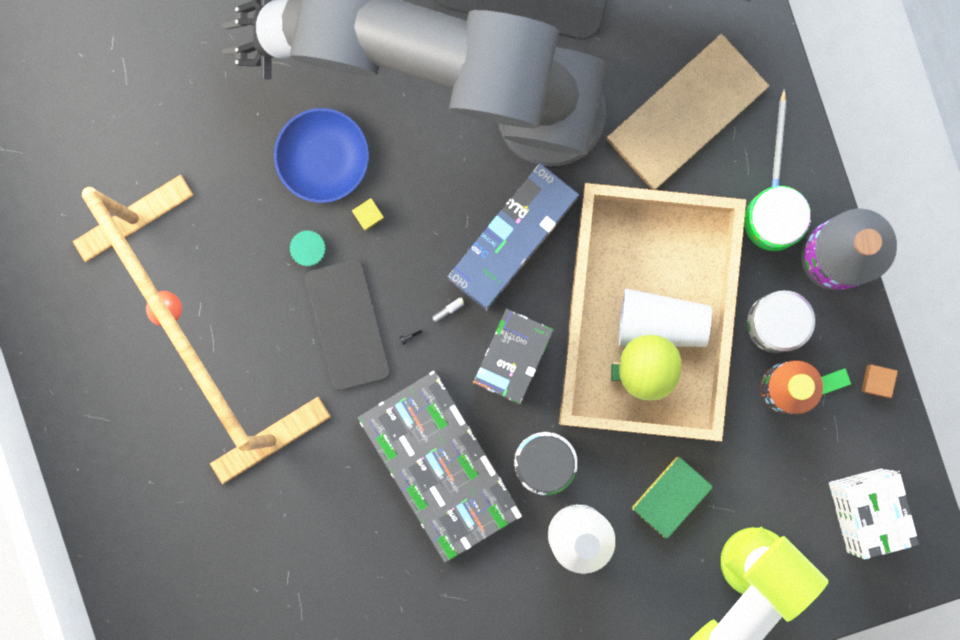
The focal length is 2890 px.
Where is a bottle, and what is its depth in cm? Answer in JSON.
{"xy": [791, 387], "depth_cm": 346.2}
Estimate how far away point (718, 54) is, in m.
3.63
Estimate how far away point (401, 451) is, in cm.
361.4
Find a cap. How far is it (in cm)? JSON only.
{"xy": [307, 248], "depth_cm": 363.4}
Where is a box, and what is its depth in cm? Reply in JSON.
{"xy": [687, 112], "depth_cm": 362.8}
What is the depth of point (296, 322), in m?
3.65
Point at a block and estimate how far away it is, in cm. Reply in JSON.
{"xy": [879, 381], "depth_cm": 361.4}
